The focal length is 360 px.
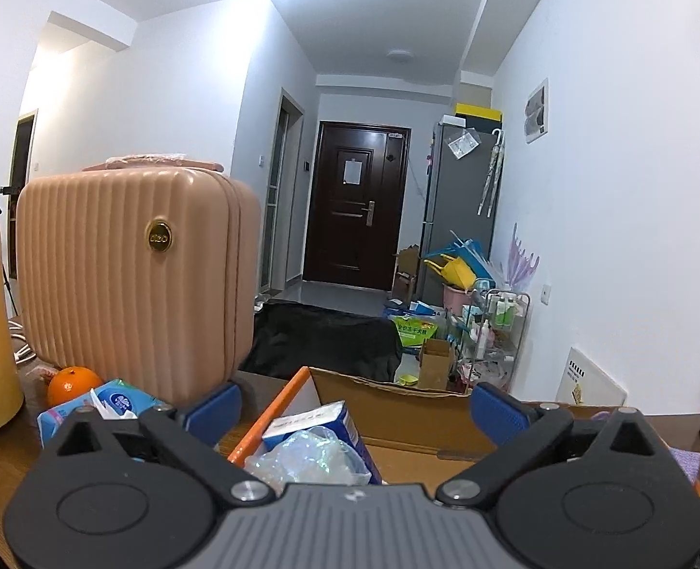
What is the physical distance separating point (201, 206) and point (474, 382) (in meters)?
1.908

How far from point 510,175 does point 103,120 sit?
3.440 metres

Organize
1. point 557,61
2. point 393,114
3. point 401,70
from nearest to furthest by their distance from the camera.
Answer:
point 557,61, point 401,70, point 393,114

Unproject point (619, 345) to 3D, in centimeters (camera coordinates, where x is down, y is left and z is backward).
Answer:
(18.4, -84.1, -89.1)

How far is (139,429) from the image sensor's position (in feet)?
0.266

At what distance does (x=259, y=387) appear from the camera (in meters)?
0.408

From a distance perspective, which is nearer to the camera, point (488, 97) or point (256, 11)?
point (256, 11)

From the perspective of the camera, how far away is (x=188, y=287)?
0.926 feet

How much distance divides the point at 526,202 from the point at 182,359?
2.139 metres

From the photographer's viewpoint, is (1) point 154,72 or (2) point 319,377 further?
(1) point 154,72

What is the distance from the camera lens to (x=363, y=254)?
4.592 meters

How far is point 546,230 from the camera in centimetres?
163.8

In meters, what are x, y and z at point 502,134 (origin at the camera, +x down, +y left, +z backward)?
(-1.212, -1.215, -2.547)

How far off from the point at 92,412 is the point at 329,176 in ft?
15.193

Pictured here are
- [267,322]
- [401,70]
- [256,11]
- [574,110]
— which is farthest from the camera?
[401,70]

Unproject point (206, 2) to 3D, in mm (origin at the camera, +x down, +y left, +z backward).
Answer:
(-2403, 1227, -2185)

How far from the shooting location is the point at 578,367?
110.6 cm

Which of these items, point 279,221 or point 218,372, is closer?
point 218,372

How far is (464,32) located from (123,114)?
303.2cm

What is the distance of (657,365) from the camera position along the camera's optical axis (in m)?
0.681

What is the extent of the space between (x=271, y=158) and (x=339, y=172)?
4.658 ft

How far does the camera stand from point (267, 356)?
112.6cm

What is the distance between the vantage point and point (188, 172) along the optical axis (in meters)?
0.274
